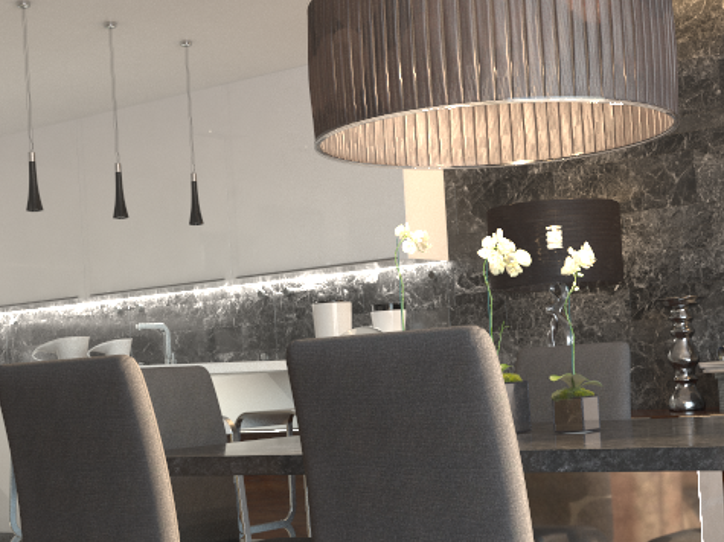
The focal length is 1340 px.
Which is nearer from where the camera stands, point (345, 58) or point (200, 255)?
point (345, 58)

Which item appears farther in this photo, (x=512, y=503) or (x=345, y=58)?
(x=345, y=58)

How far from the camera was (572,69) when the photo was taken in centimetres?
261

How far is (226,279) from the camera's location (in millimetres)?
7144

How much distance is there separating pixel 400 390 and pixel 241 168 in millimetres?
5260

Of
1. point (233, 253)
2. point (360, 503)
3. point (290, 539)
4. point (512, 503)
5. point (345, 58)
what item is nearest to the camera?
point (512, 503)

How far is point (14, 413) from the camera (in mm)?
2452

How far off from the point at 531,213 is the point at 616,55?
10.2 ft

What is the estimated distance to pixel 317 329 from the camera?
646 cm

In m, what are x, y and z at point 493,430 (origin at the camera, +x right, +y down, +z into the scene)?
(0.18, 0.22, 1.86)

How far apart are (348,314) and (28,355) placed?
2976 millimetres

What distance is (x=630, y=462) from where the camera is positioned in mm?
2172

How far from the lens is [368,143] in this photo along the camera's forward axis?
300cm

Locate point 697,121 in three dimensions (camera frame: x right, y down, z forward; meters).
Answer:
(1.49, -0.66, 5.94)

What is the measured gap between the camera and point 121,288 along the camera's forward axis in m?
7.62

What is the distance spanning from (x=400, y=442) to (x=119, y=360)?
575 mm

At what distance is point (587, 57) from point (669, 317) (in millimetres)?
3190

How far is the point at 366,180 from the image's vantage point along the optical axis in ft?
21.7

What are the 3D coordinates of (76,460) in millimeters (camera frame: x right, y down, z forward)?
(-502, 335, 2369)

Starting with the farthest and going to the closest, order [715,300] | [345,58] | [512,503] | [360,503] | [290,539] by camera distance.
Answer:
[715,300] > [290,539] > [345,58] > [360,503] > [512,503]

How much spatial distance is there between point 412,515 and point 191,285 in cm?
549

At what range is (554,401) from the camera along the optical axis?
282 centimetres

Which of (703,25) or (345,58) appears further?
(703,25)
